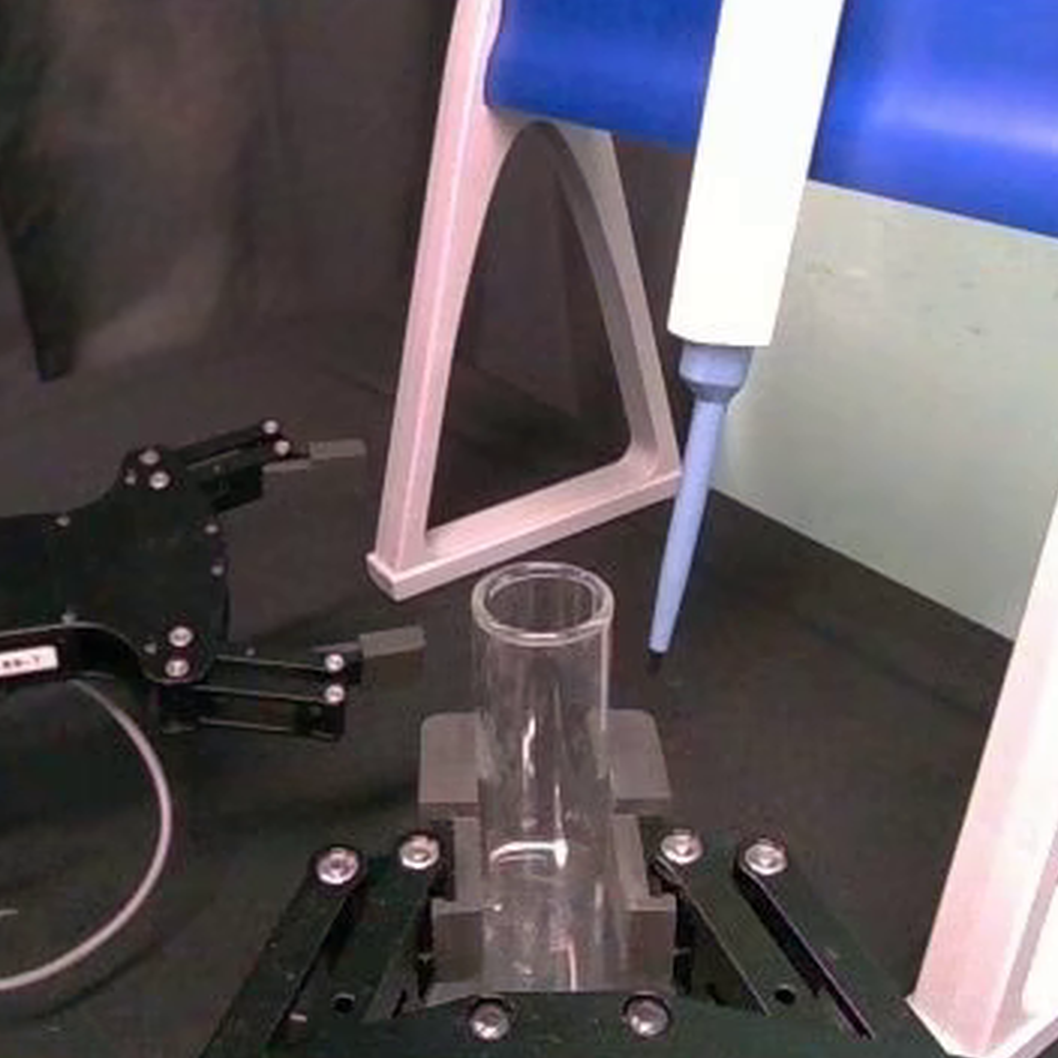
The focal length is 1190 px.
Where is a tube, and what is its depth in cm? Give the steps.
Position in the image: (542, 617)
Edge pixels: (480, 778), (609, 775)
Size in pixels = √((609 − 480)² + (778 − 775)²) = 129 px
Physical size ≈ 1.6 cm
Distance = focal length × physical size ÷ size in pixels = 1190 × 1.6 ÷ 129 = 14.8 cm
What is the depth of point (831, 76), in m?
0.314
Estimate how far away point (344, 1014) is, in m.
0.117
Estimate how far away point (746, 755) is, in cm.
41.9
